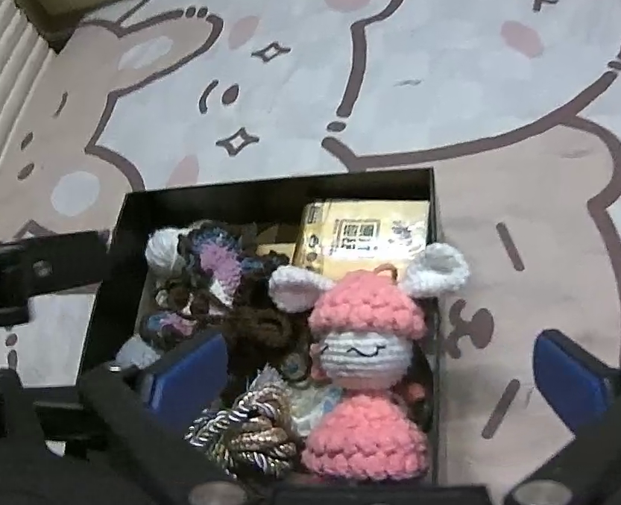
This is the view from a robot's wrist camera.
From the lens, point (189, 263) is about 30 centimetres away.
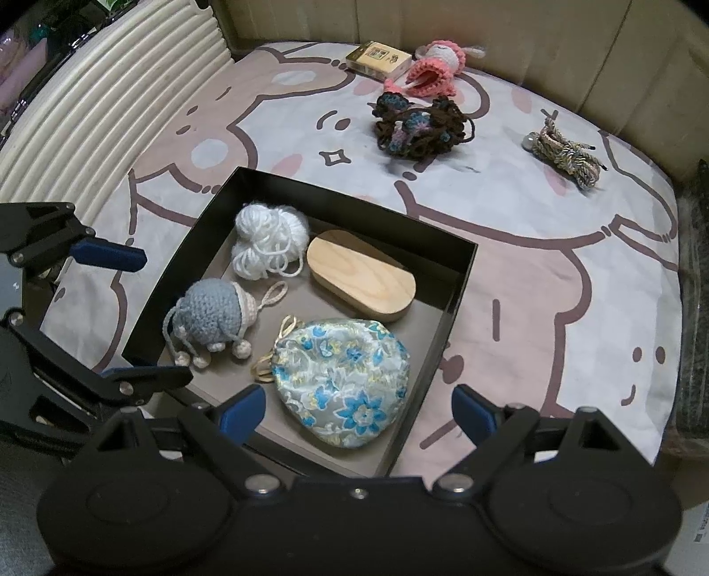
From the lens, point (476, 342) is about 25 centimetres away.
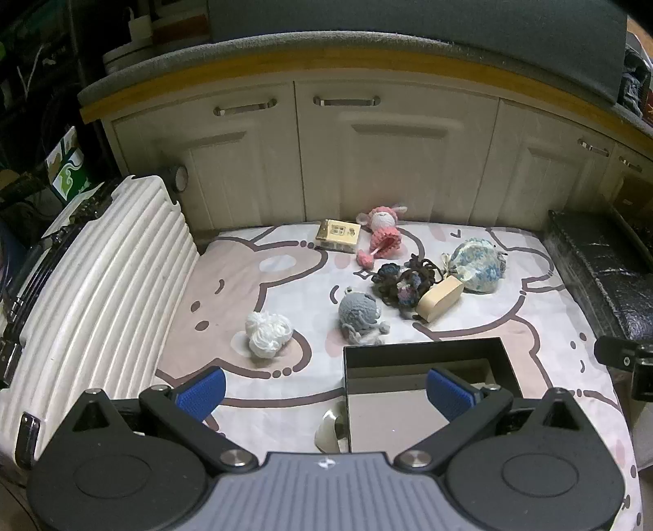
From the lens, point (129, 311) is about 35 centimetres away.
